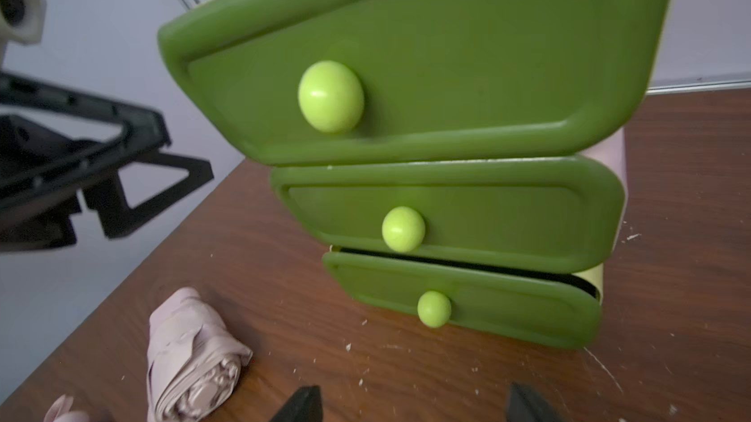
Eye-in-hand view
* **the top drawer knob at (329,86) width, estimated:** 1.0 inches
